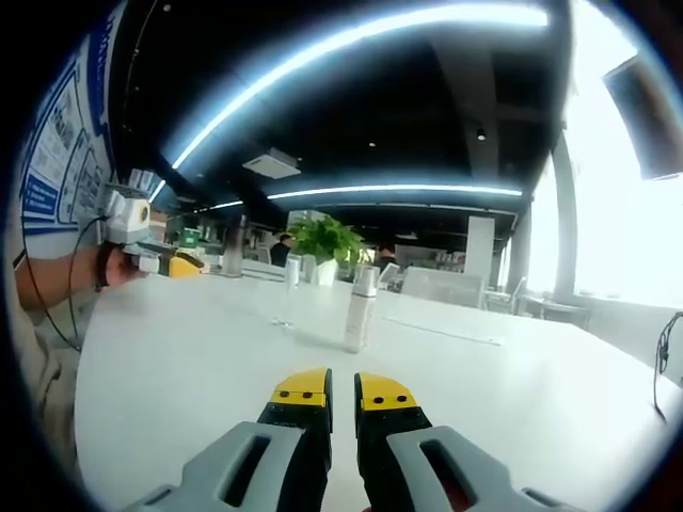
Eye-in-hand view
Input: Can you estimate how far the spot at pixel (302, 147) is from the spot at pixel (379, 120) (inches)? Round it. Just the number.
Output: 58
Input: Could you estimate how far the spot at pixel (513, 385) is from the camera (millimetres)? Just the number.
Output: 198
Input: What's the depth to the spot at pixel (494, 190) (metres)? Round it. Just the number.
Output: 3.31
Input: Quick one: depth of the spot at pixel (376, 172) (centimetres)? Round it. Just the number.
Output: 385
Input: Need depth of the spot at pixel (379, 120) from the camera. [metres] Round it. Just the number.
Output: 2.48
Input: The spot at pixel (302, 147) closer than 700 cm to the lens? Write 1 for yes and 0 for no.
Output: 1
